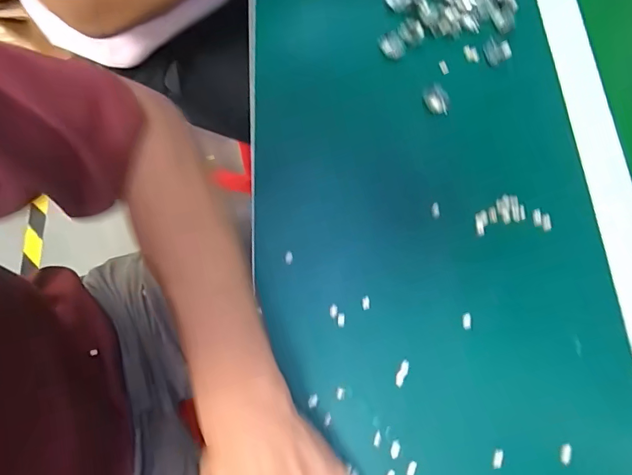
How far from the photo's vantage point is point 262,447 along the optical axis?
25.3 centimetres

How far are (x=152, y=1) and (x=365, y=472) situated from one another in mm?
445

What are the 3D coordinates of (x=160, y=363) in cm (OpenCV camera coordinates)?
(-18.2, 14.8, 47.8)

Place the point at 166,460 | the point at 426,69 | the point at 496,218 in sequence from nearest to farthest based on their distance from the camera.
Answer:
the point at 496,218 < the point at 426,69 < the point at 166,460

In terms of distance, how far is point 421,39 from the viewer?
1.324 feet

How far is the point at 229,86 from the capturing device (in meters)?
0.591

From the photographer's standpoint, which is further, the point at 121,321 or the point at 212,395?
the point at 121,321

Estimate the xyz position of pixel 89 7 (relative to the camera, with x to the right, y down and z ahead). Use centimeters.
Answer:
(-20.2, -20.5, 36.3)

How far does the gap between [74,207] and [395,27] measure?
33.5 cm

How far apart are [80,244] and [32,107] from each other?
97.1 cm

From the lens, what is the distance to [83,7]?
1.183ft

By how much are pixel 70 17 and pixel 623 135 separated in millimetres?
1023

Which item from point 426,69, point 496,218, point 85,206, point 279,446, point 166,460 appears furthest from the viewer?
point 166,460

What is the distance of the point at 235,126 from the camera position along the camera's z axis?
658 mm

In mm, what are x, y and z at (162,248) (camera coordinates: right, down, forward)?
(-105, 7, 279)

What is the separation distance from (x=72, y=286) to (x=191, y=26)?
35.4 centimetres

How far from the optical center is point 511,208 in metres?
0.358

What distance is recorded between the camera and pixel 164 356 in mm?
479

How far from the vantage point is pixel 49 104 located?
0.734 ft

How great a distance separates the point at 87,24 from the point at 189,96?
0.708 ft

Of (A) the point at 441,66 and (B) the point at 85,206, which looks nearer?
(B) the point at 85,206

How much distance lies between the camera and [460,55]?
0.405 meters

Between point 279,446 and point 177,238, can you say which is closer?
point 279,446
